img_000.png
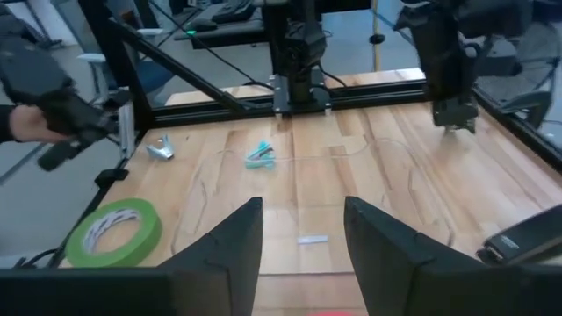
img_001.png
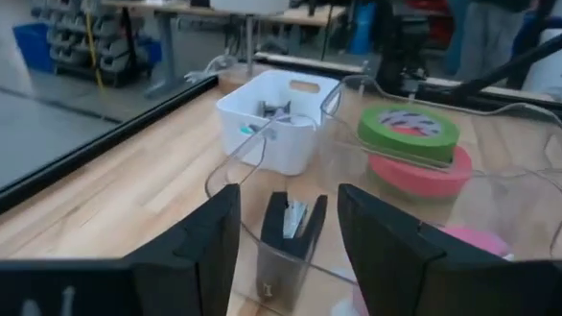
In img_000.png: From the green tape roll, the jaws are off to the right as seen in the photo.
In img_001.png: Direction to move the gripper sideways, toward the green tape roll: right.
